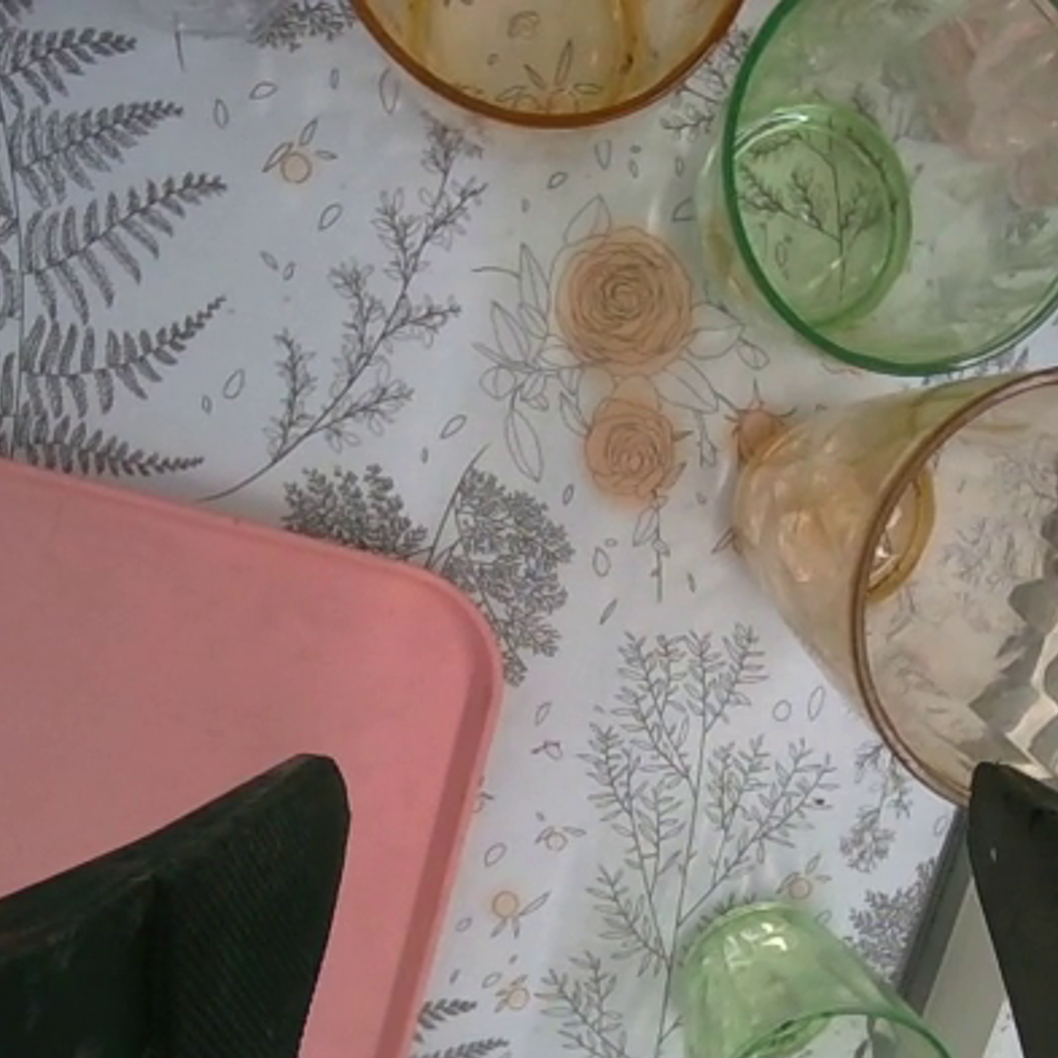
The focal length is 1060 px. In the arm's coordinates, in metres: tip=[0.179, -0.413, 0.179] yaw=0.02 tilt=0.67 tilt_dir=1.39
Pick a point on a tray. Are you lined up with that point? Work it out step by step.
Tray: pixel (39, 698)
Spot straight below the gripper: (571, 593)
Error right in the picture ≈ -0.151 m
Error up in the picture ≈ -0.024 m
Picture right, in the arm's axes = (cos(yaw), sin(yaw)) = (cos(0.02), sin(0.02)) = (1.000, 0.020)
Picture up, in the arm's axes = (-sin(yaw), cos(yaw)) = (-0.020, 1.000)
Move = error right × picture right + error up × picture up = -0.151 × (1.000, 0.020) + (-0.024) × (-0.020, 1.000) = (-0.151, -0.027) m
New position = tip + move = (0.179, -0.413) + (-0.151, -0.027) = (0.028, -0.440) m
Distance to move = √((-0.151)² + (-0.027)²) = 0.153 m
Lined up (within 0.02 m)? 0.153 ≥ 0.02, so no
